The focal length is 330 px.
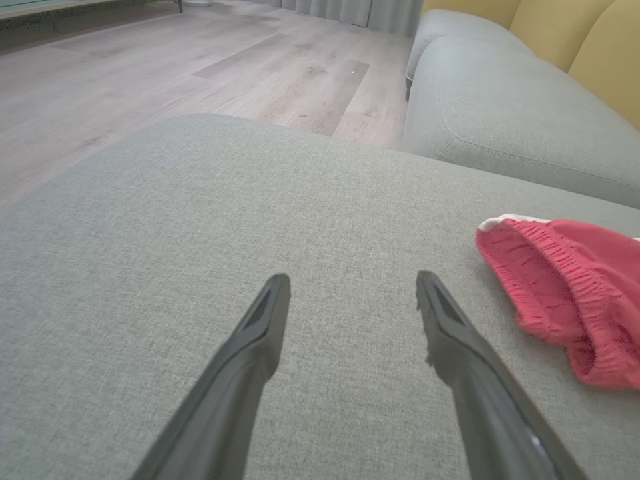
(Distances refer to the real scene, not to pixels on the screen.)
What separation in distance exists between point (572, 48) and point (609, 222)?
1510mm

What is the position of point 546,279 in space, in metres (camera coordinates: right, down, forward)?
(0.149, 0.026, 0.198)

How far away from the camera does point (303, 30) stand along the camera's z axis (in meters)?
2.765

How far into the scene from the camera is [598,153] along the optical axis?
1.832ft

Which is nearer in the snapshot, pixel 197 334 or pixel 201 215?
pixel 197 334

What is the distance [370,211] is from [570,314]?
6.53 inches

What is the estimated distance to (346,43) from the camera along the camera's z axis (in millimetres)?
2584

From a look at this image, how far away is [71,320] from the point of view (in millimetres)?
194

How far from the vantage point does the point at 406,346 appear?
0.622 ft

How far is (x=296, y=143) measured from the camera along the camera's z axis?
0.385m

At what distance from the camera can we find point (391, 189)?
1.045 feet

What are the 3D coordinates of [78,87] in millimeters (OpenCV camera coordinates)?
(-957, -607, 1371)

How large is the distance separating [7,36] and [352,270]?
8.222 ft

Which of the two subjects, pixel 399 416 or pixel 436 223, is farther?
pixel 436 223

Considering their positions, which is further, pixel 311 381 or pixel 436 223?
pixel 436 223

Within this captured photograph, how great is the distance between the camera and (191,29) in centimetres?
226.5

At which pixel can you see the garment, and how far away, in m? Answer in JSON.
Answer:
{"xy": [625, 307], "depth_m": 0.161}

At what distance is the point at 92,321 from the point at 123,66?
1.823 meters
